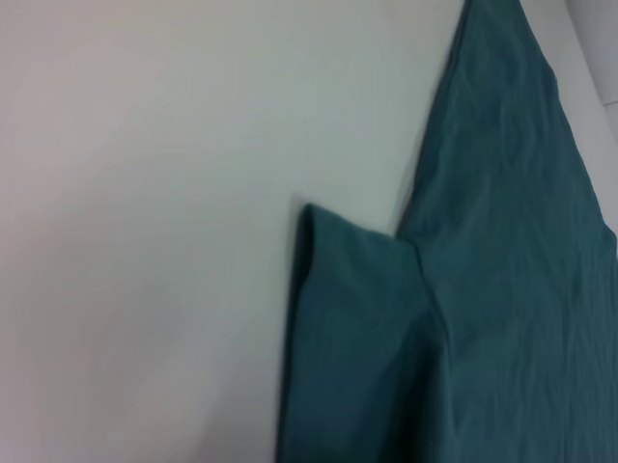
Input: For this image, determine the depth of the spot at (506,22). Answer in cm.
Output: 54cm
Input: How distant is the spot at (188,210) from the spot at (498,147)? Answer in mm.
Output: 333mm
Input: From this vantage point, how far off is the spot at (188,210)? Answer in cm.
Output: 19cm
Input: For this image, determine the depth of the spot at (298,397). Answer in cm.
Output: 21cm
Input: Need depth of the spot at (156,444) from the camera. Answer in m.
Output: 0.16m
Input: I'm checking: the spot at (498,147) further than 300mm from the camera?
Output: yes
